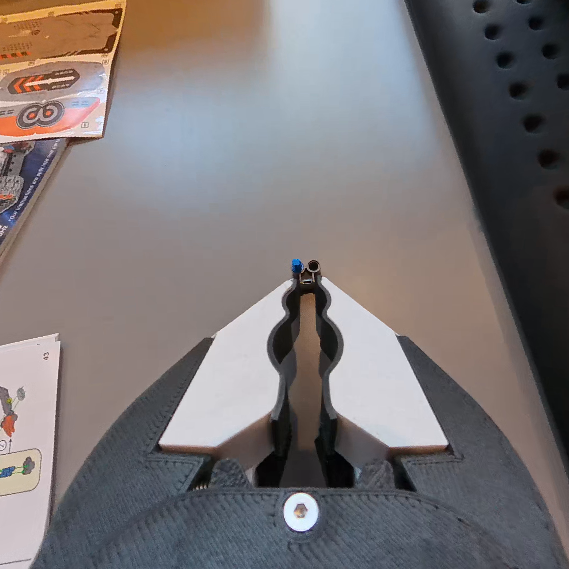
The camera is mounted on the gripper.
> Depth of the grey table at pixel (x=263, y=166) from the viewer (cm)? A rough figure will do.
19 centimetres.
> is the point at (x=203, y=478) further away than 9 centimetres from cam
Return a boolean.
False
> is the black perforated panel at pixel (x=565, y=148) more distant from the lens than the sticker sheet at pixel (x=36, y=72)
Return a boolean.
False
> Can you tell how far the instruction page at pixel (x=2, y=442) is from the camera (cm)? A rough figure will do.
15 centimetres.
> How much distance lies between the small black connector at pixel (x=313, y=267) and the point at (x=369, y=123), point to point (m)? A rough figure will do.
0.10 metres.
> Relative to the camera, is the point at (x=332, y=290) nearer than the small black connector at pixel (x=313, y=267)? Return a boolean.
True
